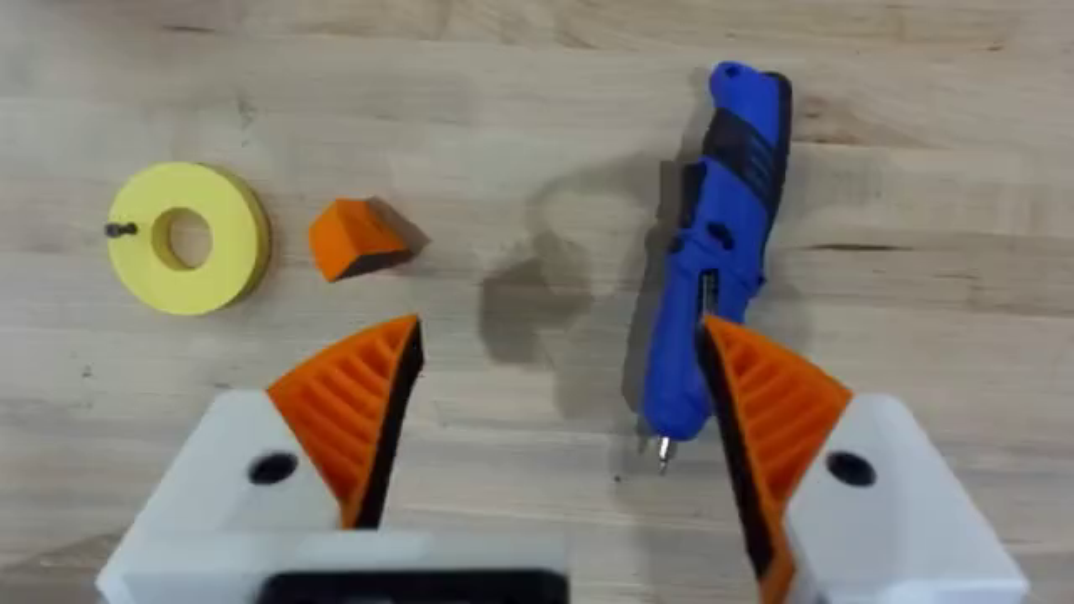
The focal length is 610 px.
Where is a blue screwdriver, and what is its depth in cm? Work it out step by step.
Pixel: (714, 252)
Edge pixels: (677, 441), (757, 70)
Span in the image = √((757 - 677)² + (441 - 70)²) = 380 px
Actual span ≈ 20.0 cm
Depth = focal length × actual span / span in the image = 610 × 20.0 / 380 = 32.1 cm
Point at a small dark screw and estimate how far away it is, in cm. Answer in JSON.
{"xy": [123, 230], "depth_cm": 34.7}
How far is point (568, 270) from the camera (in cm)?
36.6
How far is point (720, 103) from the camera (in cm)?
32.5
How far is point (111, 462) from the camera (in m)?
0.390
